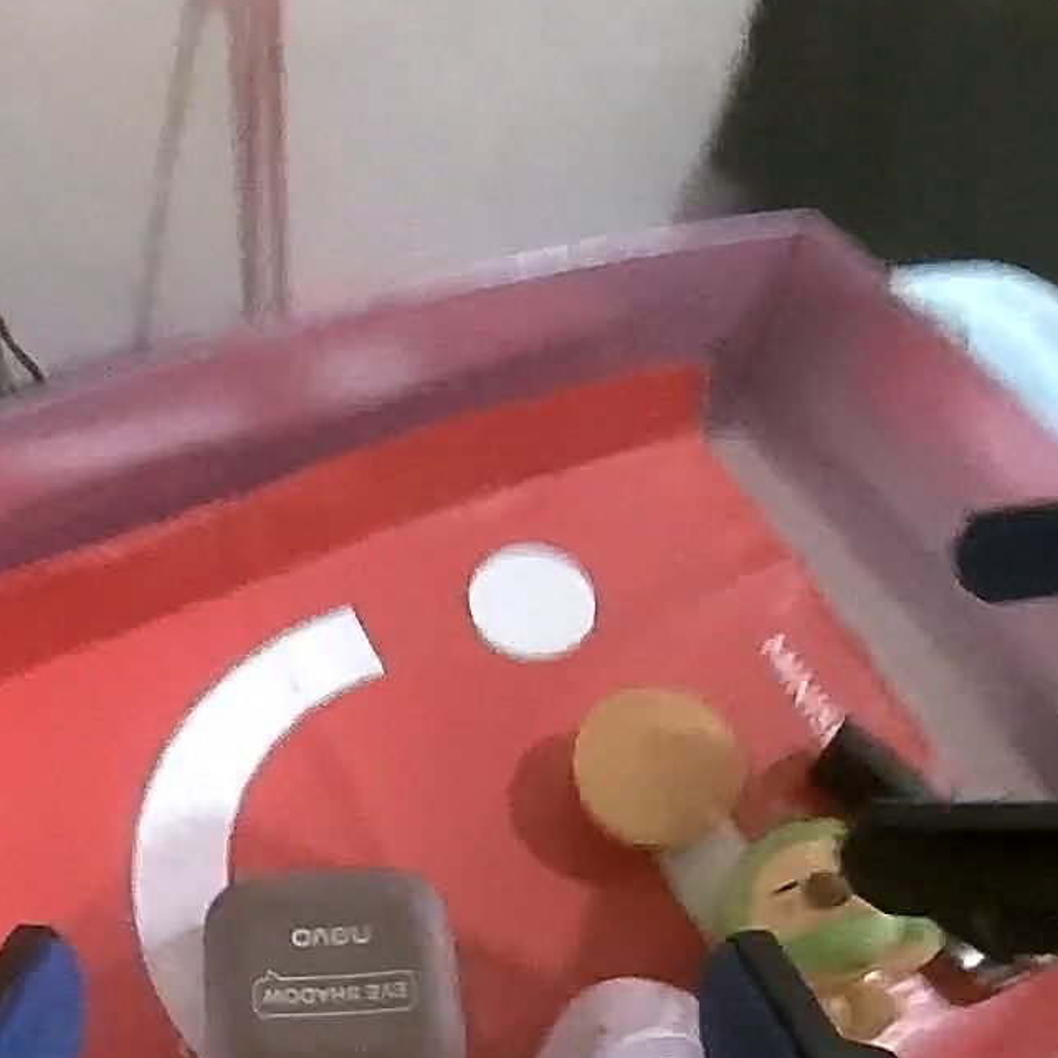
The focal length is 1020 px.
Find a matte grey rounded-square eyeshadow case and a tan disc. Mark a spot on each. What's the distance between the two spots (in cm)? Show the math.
Matte grey rounded-square eyeshadow case: at (331, 1014), depth ≈ 17.5 cm
Tan disc: at (653, 769), depth ≈ 20.9 cm
Gap across the image ≈ 7.7 cm
Depth gap = 20.9 - 17.5 = 3.4 cm
Total distance = sqrt(gap across the image^2 + depth gap^2) = sqrt(7.7^2 + 3.4^2) = 8.4 cm
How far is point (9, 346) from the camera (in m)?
0.99
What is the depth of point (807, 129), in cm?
119.2
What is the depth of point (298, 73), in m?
1.02
